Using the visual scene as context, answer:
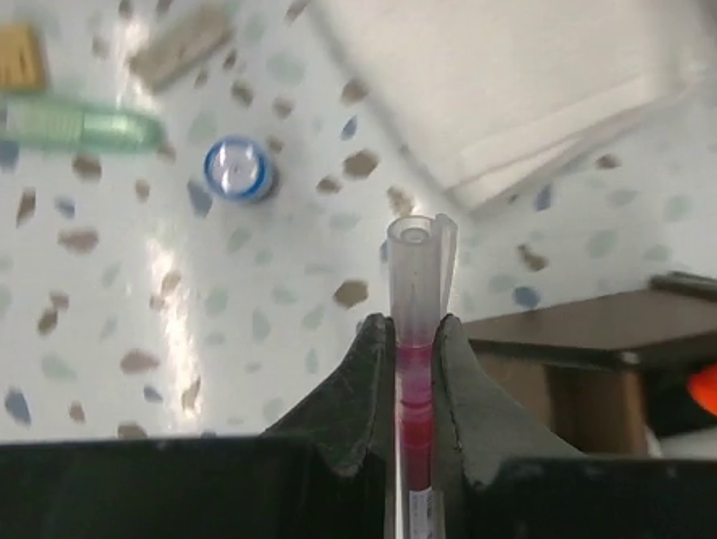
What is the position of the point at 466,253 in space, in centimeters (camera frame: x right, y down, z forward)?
(6.3, -1.0, 36.7)

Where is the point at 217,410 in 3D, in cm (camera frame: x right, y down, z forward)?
(-7.8, 7.8, 36.6)

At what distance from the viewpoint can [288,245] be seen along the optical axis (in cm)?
36.6

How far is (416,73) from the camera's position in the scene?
33.4 centimetres

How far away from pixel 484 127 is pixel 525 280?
95 mm

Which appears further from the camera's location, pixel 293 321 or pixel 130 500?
pixel 293 321

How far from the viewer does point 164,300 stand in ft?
1.20

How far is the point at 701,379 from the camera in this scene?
24.3 cm

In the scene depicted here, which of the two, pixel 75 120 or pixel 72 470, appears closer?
pixel 72 470

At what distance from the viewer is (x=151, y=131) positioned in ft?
1.20

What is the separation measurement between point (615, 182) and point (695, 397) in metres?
0.16

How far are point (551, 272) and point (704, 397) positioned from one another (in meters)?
0.14

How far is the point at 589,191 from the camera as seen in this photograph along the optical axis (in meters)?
0.37

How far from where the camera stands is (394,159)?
0.37 m

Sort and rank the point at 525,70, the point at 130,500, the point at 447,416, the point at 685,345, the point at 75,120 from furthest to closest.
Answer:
the point at 75,120
the point at 525,70
the point at 685,345
the point at 447,416
the point at 130,500

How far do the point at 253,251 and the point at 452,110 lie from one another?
135mm

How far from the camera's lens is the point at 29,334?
1.198ft

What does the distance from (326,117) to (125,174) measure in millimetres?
115

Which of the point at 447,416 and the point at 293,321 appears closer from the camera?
the point at 447,416

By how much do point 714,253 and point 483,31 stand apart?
0.19 meters

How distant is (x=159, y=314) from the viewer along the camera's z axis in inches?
14.40

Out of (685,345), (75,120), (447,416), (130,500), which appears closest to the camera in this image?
(130,500)

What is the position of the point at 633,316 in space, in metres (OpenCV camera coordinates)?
(0.129, 0.022, 0.288)
